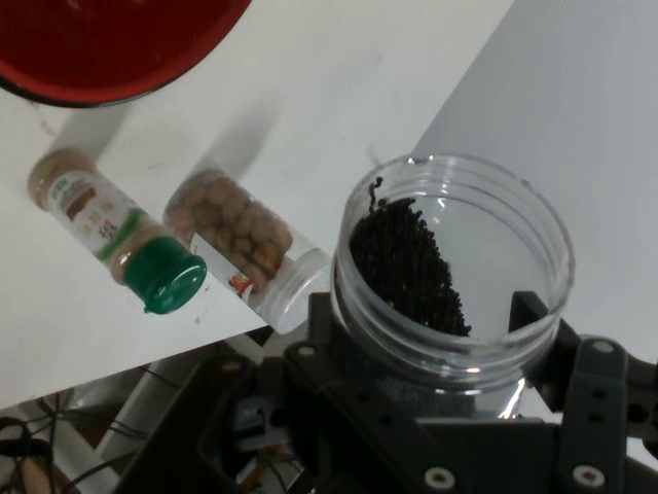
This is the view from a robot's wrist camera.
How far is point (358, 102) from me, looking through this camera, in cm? 59
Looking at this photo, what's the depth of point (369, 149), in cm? 70
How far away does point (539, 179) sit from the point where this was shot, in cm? 104
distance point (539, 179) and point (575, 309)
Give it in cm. 23
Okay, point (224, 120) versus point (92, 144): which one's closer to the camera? point (92, 144)
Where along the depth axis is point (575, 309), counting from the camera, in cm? 107
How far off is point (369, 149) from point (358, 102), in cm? 11
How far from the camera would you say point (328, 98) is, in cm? 54
